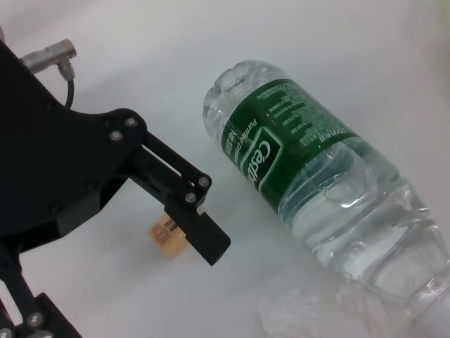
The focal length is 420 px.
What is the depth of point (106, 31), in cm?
38.2
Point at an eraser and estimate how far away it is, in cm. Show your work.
Pixel: (169, 236)
Edges: (154, 222), (180, 250)
Apparent size = √((180 − 154)² + (250 − 222)²) = 38 px
Actual size ≈ 2.4 cm
Depth = focal length × actual size ÷ apparent size = 420 × 2.4 ÷ 38 = 26.5 cm
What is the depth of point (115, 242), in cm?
27.4
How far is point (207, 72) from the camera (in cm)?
32.9
